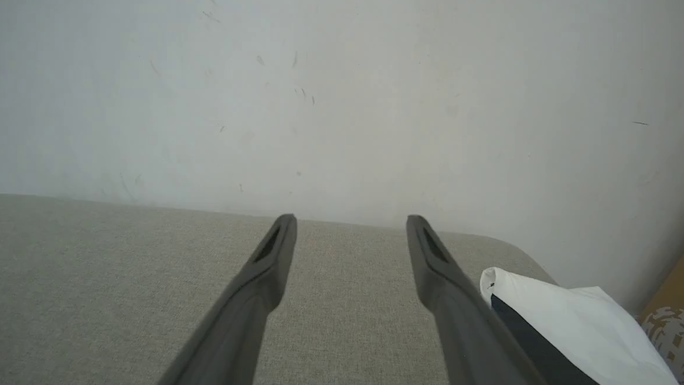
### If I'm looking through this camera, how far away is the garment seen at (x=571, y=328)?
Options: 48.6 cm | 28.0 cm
28.0 cm

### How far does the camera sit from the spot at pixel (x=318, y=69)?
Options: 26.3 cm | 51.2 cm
51.2 cm

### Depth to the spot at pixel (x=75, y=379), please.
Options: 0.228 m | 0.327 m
0.228 m

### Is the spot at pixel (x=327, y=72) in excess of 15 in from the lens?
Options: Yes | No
Yes

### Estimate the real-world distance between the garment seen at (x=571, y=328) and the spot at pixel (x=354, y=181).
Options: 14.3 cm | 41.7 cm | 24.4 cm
41.7 cm

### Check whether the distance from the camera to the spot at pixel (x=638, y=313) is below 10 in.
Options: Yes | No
No

